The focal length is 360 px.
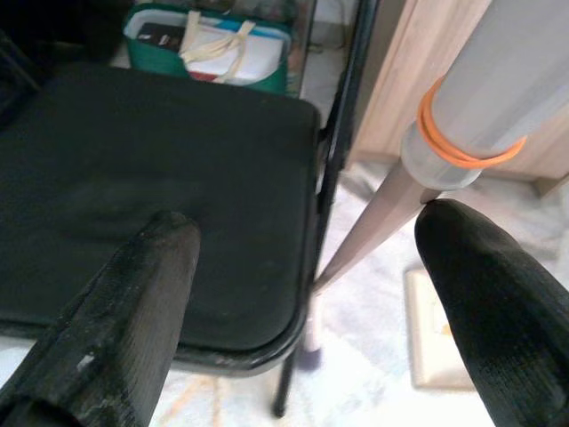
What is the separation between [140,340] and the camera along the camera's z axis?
0.063 meters

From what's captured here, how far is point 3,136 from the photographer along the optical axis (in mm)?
412

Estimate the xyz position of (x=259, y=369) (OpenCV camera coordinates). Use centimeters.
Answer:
(-2.5, 13.7, 31.8)

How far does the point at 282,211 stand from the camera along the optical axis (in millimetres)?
400

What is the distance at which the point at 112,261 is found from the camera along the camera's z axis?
7.1 centimetres

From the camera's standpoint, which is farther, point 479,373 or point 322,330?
point 322,330

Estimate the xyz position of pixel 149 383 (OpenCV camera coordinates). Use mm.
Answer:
(-26, 32, 68)

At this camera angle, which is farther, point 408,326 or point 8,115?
point 408,326

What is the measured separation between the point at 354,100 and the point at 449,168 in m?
0.345

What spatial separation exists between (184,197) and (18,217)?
0.161 m

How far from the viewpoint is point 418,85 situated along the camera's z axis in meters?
0.727

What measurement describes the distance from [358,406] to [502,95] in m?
0.720

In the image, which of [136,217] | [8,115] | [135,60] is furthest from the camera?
[135,60]

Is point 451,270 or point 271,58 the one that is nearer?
point 451,270

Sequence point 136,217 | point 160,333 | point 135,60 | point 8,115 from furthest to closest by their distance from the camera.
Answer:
point 135,60 > point 8,115 > point 136,217 > point 160,333

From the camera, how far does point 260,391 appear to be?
2.160ft

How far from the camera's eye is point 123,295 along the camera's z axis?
0.206ft

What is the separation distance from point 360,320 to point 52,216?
595 millimetres

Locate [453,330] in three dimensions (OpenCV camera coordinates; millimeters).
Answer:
(38, 27, 83)

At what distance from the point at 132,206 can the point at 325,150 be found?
0.774 feet

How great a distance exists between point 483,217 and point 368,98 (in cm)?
74.2

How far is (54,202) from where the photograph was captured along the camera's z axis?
37.2cm

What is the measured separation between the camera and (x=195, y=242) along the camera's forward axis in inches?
3.85
